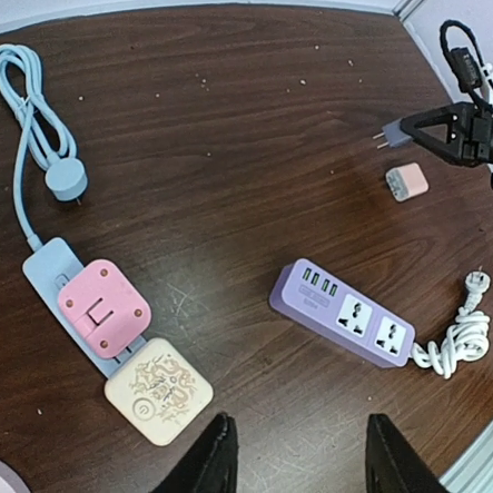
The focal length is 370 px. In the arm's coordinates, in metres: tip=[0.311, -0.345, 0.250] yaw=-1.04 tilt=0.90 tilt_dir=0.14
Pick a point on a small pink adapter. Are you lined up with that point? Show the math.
Small pink adapter: at (106, 309)
Spot straight below the gripper: (198, 397)
Gap right in the picture ≈ -0.068 m
Gap up in the picture ≈ 0.056 m
Picture right, in the arm's axes = (cos(yaw), sin(yaw)) = (cos(-1.04), sin(-1.04)) = (0.506, -0.862)
Picture up, in the arm's axes = (-sin(yaw), cos(yaw)) = (0.862, 0.506)
Move = gap right * picture right + gap up * picture up = -0.068 * (0.506, -0.862) + 0.056 * (0.862, 0.506) = (0.014, 0.087) m
Target = tip + move = (0.311, -0.345) + (0.014, 0.087) = (0.325, -0.258) m
Length of the move = sqrt(0.014^2 + 0.087^2) = 0.088 m
Lined up (within 0.02 m)? 0.088 >= 0.02, so no
